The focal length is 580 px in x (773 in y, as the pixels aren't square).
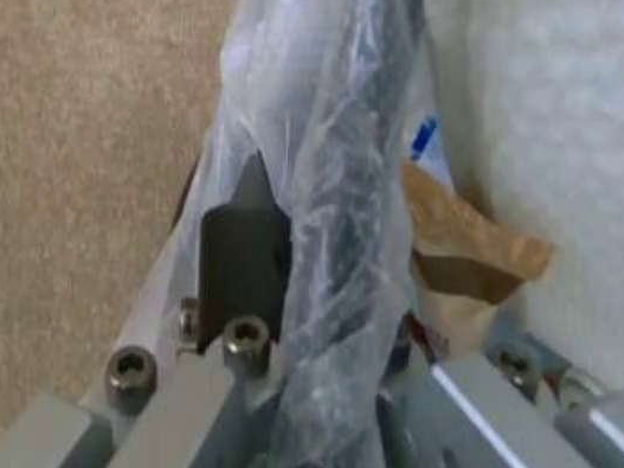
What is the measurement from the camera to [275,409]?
10.1cm

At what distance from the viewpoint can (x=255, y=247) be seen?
0.122m

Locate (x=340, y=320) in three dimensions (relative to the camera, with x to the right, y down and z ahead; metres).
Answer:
(0.004, 0.011, 0.101)

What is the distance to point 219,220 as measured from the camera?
0.405ft

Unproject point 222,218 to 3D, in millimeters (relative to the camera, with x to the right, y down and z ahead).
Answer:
(-20, -3, 124)

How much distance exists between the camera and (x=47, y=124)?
448mm

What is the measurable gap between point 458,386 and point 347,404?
18mm

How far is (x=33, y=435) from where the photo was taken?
76 millimetres

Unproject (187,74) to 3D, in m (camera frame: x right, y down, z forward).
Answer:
(-0.113, -0.109, 0.508)

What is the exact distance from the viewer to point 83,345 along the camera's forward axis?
1.374ft

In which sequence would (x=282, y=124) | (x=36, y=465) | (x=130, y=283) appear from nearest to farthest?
1. (x=36, y=465)
2. (x=282, y=124)
3. (x=130, y=283)

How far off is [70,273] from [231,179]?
1.108 ft

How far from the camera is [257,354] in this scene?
0.102m

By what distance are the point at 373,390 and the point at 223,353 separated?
0.086 ft

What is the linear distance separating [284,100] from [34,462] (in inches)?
3.08

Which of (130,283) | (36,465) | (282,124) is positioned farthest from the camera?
(130,283)

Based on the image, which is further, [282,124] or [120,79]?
[120,79]

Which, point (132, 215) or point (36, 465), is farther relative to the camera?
point (132, 215)

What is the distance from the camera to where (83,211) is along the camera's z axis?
443 mm

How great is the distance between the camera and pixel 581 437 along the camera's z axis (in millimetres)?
90

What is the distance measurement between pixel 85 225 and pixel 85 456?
392 mm

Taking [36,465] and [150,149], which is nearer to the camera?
[36,465]
